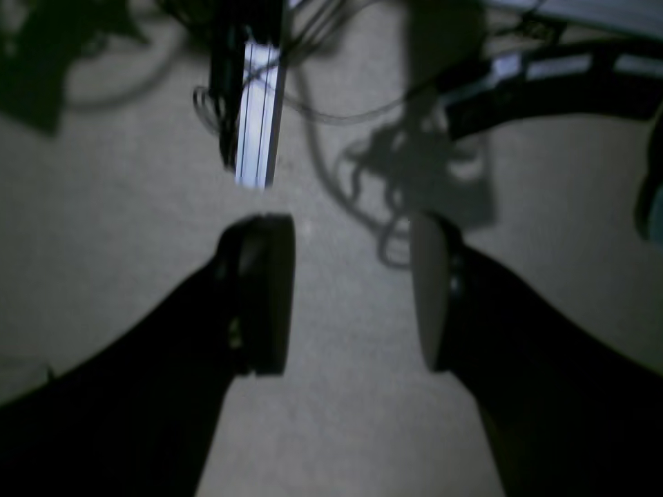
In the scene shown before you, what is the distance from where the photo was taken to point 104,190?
828 millimetres

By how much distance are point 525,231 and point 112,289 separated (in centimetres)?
91.9

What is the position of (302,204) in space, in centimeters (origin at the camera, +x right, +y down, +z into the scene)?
(-5.6, -8.6, 74.5)

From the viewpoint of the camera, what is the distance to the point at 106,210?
0.847 m

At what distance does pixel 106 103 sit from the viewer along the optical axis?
29.74 inches

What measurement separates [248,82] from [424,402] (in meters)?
0.763

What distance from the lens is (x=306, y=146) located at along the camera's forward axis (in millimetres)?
699

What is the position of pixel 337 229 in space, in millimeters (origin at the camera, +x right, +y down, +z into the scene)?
(13, -38, 754)

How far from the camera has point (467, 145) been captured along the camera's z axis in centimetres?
65.2

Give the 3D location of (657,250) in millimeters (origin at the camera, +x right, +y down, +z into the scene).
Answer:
(588, 3, 652)

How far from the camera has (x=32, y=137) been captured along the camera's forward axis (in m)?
0.810

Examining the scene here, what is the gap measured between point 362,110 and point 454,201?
23.3 centimetres

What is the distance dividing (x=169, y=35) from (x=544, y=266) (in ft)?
2.655

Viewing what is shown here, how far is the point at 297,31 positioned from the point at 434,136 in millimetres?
287

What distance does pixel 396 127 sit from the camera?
0.663m

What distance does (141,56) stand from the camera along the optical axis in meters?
0.710

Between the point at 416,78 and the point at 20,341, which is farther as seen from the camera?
the point at 20,341

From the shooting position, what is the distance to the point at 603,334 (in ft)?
2.388

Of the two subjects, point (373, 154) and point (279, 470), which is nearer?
point (373, 154)

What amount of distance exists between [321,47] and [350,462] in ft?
3.144

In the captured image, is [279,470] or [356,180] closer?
[356,180]
